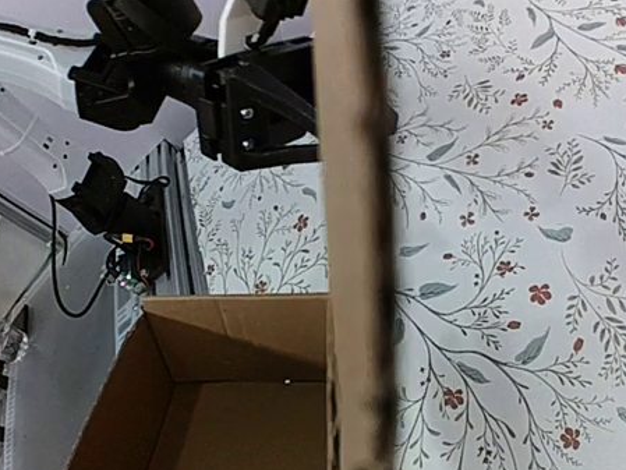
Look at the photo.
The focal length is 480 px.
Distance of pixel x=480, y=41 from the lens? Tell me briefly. Pixel x=480, y=41 sits 478 mm from the camera.
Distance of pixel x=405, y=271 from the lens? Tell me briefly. Pixel x=405, y=271 sits 386 mm from the camera.
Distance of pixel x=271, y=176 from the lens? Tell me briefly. Pixel x=271, y=176 sits 565 mm from the camera.
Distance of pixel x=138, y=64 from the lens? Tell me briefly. Pixel x=138, y=64 sits 344 mm from the camera.
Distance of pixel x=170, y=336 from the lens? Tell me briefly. Pixel x=170, y=336 sits 225 mm from the camera.
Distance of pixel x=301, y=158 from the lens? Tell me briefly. Pixel x=301, y=158 sits 273 mm from the camera.
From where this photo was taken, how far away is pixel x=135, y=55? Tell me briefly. From where the picture was taken, pixel x=135, y=55 is about 319 mm away.
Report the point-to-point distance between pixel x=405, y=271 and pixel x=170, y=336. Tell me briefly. Straight-line distance, pixel x=405, y=271 to pixel x=170, y=336: 219 mm.
